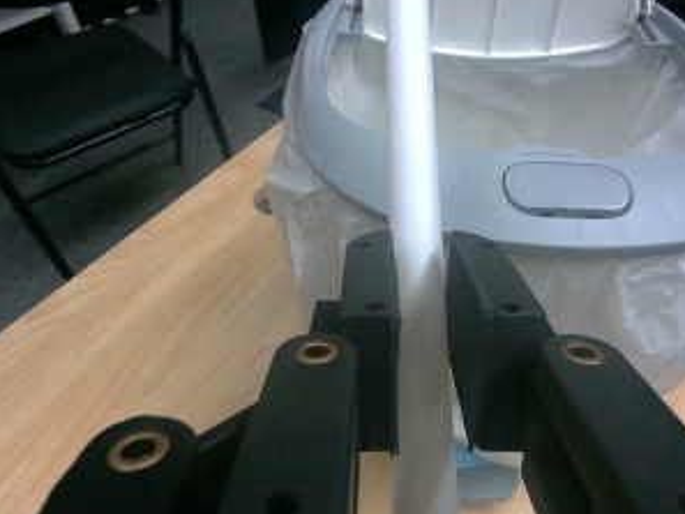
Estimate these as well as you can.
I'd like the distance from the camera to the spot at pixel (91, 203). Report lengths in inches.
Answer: 55.5 in
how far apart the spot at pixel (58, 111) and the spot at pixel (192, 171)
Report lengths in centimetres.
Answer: 54.8 cm
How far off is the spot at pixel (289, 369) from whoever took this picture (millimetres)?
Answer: 69 mm
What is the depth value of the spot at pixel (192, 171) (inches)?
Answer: 58.6 in
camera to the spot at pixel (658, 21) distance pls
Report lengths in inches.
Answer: 9.5 in
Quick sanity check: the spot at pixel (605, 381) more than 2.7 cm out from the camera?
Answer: yes
